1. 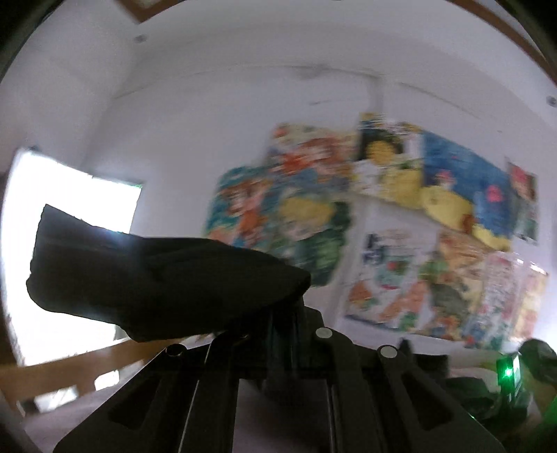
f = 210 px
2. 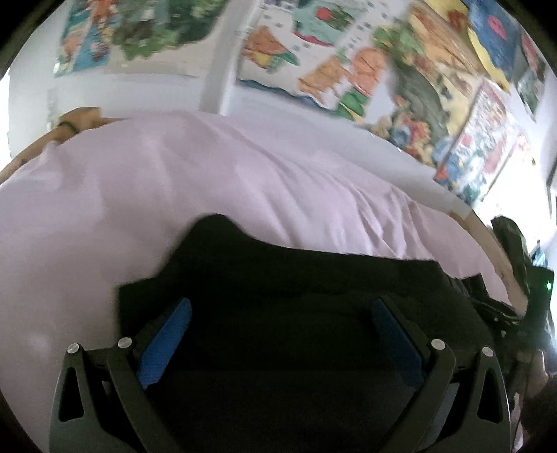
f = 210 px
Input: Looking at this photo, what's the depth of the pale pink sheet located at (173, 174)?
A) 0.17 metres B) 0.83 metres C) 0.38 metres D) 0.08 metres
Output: A)
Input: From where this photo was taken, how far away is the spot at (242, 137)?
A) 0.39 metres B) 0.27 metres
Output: B)
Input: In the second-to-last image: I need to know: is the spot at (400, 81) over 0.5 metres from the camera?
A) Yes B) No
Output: A)
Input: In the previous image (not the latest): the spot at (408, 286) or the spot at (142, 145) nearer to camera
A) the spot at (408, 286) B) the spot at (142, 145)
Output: A)
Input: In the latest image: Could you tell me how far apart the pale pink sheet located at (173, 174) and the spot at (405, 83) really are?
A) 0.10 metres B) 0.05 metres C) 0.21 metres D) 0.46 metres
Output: D)
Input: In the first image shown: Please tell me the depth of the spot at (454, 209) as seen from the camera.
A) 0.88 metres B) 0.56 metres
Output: B)
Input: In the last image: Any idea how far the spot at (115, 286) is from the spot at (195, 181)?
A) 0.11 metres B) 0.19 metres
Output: A)
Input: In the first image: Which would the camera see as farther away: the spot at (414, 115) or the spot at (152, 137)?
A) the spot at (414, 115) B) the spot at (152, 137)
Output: B)
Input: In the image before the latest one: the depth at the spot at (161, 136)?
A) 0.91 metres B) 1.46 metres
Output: A)
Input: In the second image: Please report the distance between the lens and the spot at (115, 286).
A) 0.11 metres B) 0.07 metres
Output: A)
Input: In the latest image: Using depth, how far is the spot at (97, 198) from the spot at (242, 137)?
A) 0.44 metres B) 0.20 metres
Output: B)
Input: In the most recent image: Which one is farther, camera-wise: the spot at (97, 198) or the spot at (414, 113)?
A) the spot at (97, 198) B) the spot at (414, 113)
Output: B)
